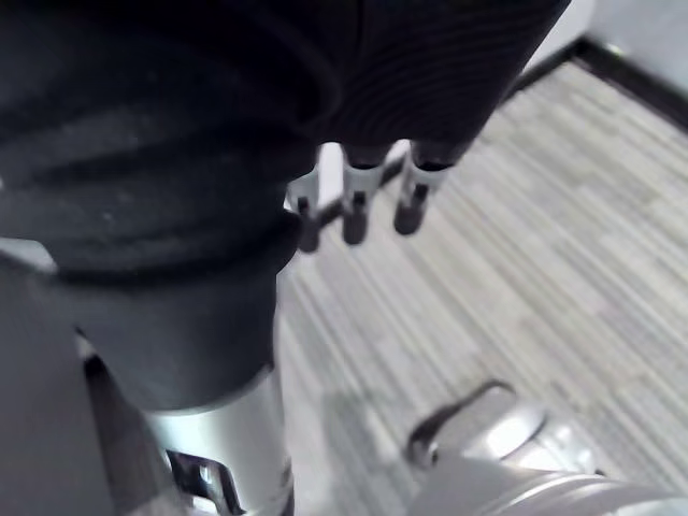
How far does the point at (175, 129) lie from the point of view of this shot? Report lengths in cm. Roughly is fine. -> Approx. 4 centimetres.
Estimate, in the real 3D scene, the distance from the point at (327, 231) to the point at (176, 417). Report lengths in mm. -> Approx. 724 millimetres.
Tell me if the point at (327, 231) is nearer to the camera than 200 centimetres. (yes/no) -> Yes.
